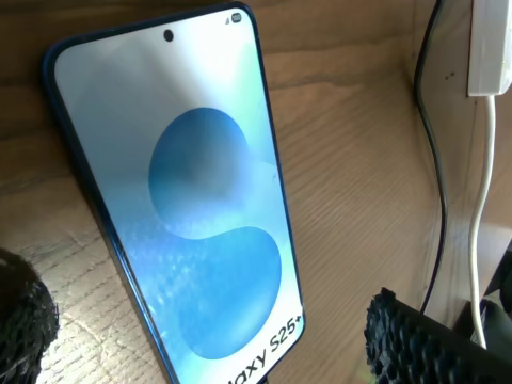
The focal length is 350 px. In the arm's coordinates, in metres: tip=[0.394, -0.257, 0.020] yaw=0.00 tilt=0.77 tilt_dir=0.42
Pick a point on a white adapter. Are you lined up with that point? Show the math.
White adapter: pixel (496, 15)
Going straight down, the gripper lands at: (153, 284)
Gap right in the image ≈ 0.328 m
Gap up in the image ≈ 0.150 m
Image right, in the arm's axes = (cos(yaw), sin(yaw)) = (cos(0.00), sin(0.00)) = (1.000, 0.000)
Image up, in the arm's axes = (-sin(yaw), cos(yaw)) = (0.000, 1.000)
Move = gap right × image right + gap up × image up = 0.328 × (1.000, 0.000) + 0.150 × (0.000, 1.000) = (0.328, 0.150) m
Goal = tip + move = (0.394, -0.257) + (0.328, 0.150) = (0.722, -0.107) m
Length of the move = √(0.328² + 0.150²) = 0.361 m
Lined up (within 0.02 m)? 0.361 ≥ 0.02, so no
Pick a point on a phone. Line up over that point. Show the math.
Phone: pixel (157, 91)
Going straight down, the gripper lands at: (153, 284)
Gap right in the image ≈ 0.001 m
Gap up in the image ≈ 0.061 m
Image right, in the arm's axes = (cos(yaw), sin(yaw)) = (cos(0.00), sin(0.00)) = (1.000, 0.000)
Image up, in the arm's axes = (-sin(yaw), cos(yaw)) = (0.000, 1.000)
Move = gap right × image right + gap up × image up = 0.001 × (1.000, 0.000) + 0.061 × (0.000, 1.000) = (0.001, 0.061) m
Goal = tip + move = (0.394, -0.257) + (0.001, 0.061) = (0.395, -0.196) m
Length of the move = √(0.001² + 0.061²) = 0.061 m
Lined up to begin with (within 0.02 m)? 0.061 ≥ 0.02, so no
